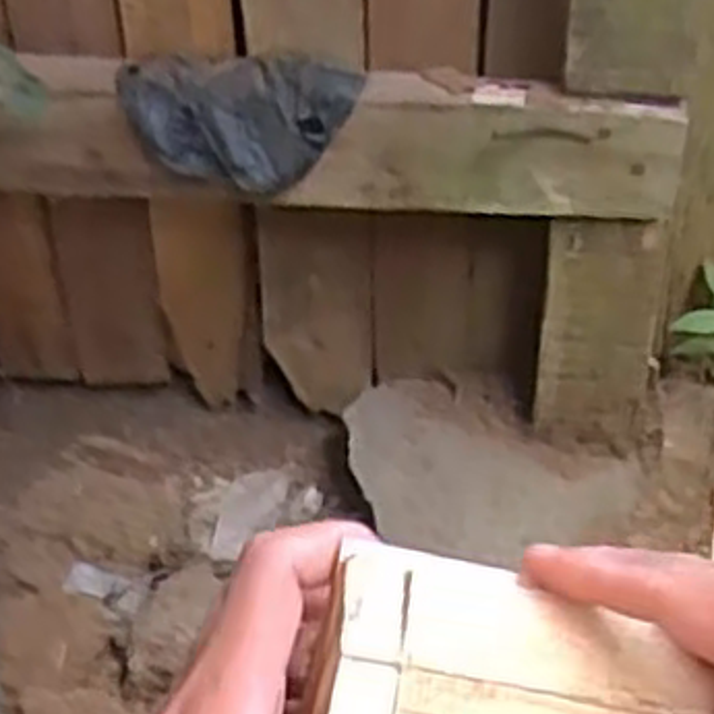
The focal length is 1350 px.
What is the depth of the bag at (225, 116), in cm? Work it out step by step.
Opposite edges: (115, 90), (366, 83)
Real size: about 18.4 cm
Size in pixels = sqrt((366 - 115)^2 + (90 - 83)^2) = 251 px
Distance from the camera = focal length * real size / size in pixels = 1350 * 18.4 / 251 = 99.0 cm
